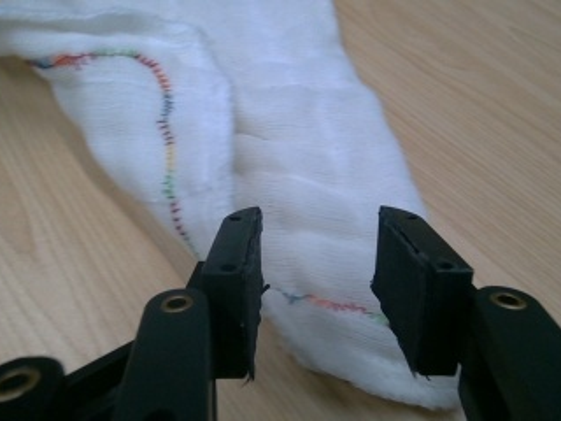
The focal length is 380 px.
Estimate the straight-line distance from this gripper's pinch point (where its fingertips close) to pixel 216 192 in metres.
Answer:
0.035

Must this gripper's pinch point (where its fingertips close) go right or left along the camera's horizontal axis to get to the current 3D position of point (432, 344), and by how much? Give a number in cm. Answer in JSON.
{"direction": "right", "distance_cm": 1.8}

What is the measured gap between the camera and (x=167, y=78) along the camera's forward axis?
154 mm

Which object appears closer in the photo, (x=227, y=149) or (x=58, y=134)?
(x=227, y=149)

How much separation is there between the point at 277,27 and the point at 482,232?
0.151 m

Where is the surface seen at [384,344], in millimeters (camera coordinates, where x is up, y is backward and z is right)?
(-37, -105, 29)

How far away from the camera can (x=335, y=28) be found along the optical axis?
0.709 feet

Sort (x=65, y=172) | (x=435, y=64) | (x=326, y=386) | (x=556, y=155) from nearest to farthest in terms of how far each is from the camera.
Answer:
(x=326, y=386) < (x=65, y=172) < (x=556, y=155) < (x=435, y=64)

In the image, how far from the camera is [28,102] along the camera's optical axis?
0.596ft

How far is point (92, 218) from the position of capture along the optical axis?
154 mm

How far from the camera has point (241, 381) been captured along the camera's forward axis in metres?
0.130

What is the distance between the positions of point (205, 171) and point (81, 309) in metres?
0.068

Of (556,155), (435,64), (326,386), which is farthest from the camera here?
(435,64)

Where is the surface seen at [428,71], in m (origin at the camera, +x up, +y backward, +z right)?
(0.080, -0.216, 0.085)

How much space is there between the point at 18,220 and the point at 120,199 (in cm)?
3.9

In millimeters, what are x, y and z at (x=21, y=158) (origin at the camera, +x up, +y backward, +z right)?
(22, -166, -111)

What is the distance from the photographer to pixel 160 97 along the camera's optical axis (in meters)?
0.148

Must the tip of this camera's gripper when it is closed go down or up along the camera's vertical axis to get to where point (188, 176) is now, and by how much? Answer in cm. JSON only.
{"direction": "up", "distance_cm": 1.8}

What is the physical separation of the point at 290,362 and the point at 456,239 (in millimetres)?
89

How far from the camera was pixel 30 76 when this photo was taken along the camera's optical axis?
190 millimetres

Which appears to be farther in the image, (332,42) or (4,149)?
(332,42)

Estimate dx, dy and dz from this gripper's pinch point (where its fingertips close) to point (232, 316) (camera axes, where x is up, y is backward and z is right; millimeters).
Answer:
(-13, 42, -20)

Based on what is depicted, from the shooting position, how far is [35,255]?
0.145 metres

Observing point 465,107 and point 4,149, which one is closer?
point 4,149

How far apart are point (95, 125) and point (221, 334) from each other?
10.7 centimetres

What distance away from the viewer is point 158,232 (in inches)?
6.06

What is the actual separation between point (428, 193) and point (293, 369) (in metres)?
0.099
